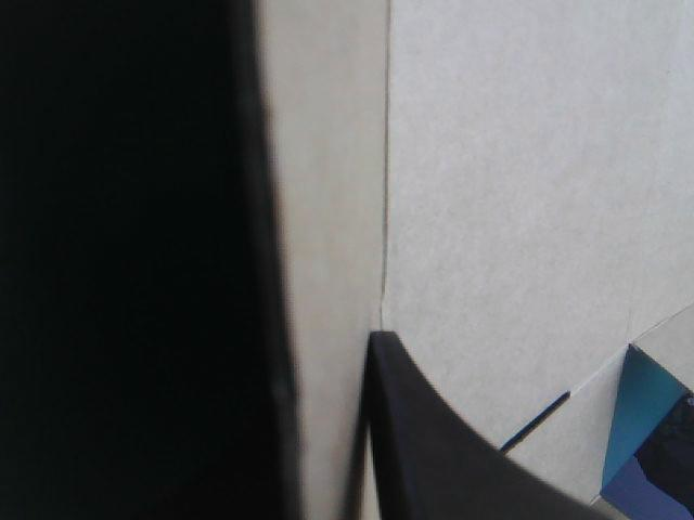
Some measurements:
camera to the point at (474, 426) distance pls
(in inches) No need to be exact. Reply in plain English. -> Looking through the camera, the point at (474, 426) is about 9 inches away.
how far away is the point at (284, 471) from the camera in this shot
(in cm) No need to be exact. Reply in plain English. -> The camera is separated from the point at (284, 471) by 7 centimetres.
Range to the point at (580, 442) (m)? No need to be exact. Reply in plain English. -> From where the picture was taken, the point at (580, 442) is about 0.32 metres away.
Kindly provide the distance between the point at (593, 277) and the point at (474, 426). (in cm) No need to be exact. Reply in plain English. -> The distance separating the point at (593, 277) and the point at (474, 426) is roughly 10 centimetres.
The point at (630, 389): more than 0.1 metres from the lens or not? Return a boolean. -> True
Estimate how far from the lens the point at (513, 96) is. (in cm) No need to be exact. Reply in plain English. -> The point at (513, 96) appears at a camera distance of 18 centimetres.
